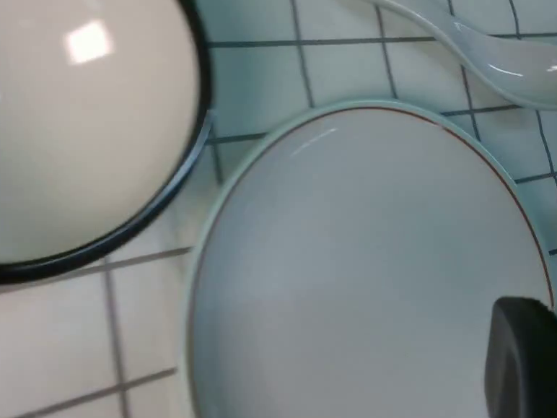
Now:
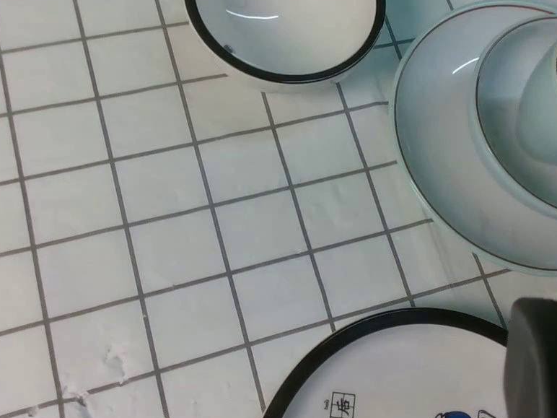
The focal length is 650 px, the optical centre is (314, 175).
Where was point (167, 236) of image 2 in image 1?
out of view
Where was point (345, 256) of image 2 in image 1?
out of view
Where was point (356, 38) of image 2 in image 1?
[145, 173]
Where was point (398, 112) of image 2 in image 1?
[203, 295]
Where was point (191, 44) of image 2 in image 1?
out of view
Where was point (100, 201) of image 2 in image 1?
out of view
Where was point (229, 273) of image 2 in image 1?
out of view
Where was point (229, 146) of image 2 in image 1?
out of view
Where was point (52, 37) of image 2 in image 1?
out of view
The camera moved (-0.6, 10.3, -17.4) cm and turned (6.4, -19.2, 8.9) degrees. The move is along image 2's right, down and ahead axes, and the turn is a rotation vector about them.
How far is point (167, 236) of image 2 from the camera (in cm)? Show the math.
In image 1: out of view, so can't triangulate
Estimated depth ≈ 36.0 cm
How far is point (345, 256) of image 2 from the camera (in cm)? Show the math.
In image 1: out of view, so can't triangulate
Estimated depth ≈ 37.3 cm
